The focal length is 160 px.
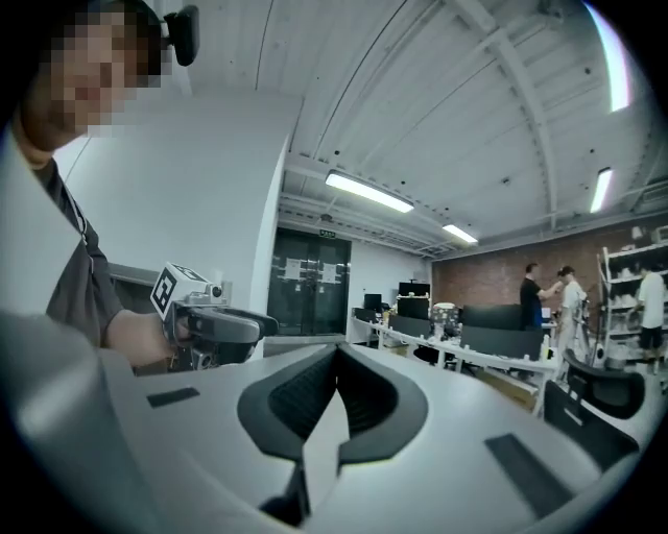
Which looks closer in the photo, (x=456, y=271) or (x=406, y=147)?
(x=406, y=147)

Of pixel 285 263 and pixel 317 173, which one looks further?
pixel 285 263

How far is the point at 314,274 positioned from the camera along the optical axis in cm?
362.6

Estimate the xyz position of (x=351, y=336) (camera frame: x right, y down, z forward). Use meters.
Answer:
(0.313, 1.702, 3.632)

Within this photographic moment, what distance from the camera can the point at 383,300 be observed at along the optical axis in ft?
13.433

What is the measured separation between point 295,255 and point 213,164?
2916 millimetres

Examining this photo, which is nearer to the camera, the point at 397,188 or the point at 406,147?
the point at 406,147

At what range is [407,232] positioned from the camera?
320.8 cm

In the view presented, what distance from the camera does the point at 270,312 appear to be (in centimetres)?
316.4

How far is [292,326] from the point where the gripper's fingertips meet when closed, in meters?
3.559

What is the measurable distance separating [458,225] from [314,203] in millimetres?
3112

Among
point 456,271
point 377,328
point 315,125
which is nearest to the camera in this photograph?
point 315,125

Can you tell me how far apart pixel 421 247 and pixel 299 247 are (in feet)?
10.993

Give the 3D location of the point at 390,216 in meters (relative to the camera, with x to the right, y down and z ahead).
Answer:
(1.040, -0.994, 2.951)

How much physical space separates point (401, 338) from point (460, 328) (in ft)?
2.711

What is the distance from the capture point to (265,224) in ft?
3.007

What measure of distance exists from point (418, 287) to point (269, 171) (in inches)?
167.47

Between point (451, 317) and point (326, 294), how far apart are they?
2615 mm

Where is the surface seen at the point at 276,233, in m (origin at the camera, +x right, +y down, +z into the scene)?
(-1.412, -0.760, 3.387)

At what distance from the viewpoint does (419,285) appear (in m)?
4.019

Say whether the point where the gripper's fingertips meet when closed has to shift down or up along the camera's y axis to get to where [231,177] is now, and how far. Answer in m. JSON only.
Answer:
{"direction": "up", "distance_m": 0.530}

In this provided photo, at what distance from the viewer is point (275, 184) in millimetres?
970

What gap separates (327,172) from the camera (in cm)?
174.0

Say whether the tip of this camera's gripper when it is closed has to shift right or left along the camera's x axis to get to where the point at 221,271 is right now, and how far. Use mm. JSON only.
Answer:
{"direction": "left", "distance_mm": 535}

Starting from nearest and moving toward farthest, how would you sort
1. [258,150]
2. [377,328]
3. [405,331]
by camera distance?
1. [258,150]
2. [405,331]
3. [377,328]

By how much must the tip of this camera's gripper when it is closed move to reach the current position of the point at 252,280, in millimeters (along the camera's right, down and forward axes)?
(-405, 12, 588)

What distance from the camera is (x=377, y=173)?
6.133ft
